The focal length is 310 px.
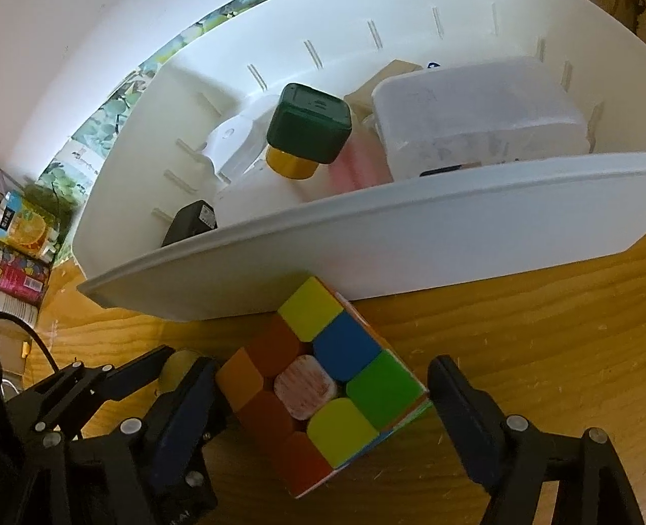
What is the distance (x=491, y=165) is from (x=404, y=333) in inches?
3.74

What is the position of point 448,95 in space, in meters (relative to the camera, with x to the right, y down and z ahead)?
(0.034, -0.046, 0.071)

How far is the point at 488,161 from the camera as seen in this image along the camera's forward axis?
65 mm

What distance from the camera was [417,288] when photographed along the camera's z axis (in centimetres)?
13.5

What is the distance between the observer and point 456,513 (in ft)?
0.304

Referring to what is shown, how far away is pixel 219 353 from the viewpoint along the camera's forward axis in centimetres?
17.3

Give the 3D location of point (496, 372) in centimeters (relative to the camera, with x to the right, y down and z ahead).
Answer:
(7.5, 4.6, 11.4)

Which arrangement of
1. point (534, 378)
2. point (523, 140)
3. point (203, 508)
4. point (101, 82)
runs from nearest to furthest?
point (523, 140), point (203, 508), point (534, 378), point (101, 82)

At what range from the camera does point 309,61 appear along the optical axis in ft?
0.803

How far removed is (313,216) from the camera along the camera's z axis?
0.246 ft

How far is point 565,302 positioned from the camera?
11.1cm

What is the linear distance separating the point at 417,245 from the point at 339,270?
3.0 cm

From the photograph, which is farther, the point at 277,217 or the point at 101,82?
the point at 101,82

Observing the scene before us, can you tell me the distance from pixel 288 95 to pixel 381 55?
0.151 m

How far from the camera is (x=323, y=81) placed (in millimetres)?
241

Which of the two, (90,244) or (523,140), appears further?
(90,244)

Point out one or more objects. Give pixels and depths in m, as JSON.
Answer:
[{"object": "white bin", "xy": [422, 243], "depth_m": 0.091}, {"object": "frosted plastic box", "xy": [477, 116], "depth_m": 0.067}, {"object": "multicoloured puzzle cube", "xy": [326, 384], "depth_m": 0.091}]

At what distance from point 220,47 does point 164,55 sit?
58 mm
